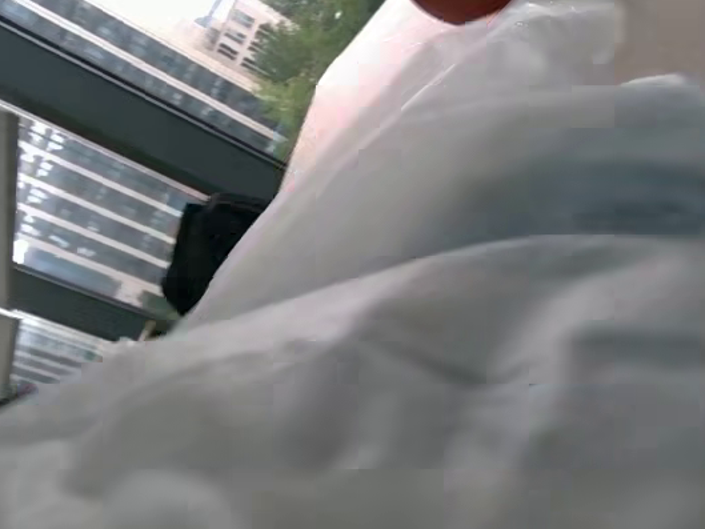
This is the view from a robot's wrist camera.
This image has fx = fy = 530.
What is the depth value of the surface at (324,435)?
1: 3.2 cm
2: 6.5 cm
2

Which lies at the greater depth: the surface at (589,389) or the surface at (433,127)?
1: the surface at (589,389)
2: the surface at (433,127)
2

What's the length of the vector from the surface at (456,299) to the surface at (313,352)?
1: 2.2 cm
2: 6.6 cm
3: 11.5 cm
4: 3.8 cm
1

